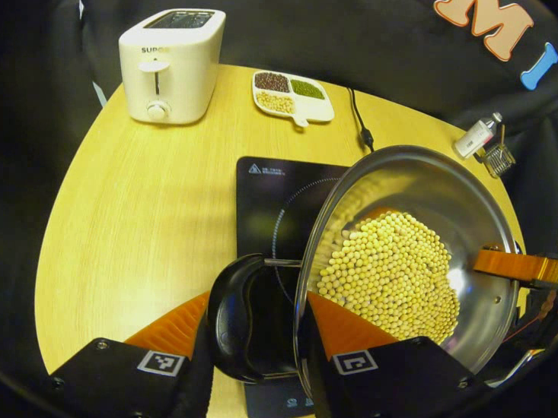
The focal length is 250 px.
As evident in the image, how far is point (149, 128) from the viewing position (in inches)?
11.17

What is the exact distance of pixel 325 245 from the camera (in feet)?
0.643

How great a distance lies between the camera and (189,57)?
0.675ft

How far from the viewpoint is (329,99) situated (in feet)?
1.349

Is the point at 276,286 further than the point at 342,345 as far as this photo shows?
Yes

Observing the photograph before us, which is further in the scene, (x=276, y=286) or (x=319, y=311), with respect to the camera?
(x=276, y=286)

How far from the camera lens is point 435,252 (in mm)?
239

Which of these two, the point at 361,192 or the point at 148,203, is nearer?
the point at 361,192

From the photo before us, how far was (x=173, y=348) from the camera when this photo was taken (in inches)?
2.99

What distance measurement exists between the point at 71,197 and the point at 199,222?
163 millimetres

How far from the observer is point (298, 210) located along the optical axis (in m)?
0.246

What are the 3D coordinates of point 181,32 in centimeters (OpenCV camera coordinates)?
(-10.5, -22.3, 18.6)

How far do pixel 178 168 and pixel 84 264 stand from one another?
0.170 metres

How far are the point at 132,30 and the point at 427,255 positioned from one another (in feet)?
1.483

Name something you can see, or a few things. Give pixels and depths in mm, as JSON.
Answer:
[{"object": "cooktop", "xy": [266, 216], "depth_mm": 233}, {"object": "pot", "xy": [411, 246], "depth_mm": 227}]

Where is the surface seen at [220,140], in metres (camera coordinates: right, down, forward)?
(-0.079, -0.106, 0.311)

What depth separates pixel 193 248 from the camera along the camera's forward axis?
0.236m

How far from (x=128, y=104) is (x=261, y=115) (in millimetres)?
205
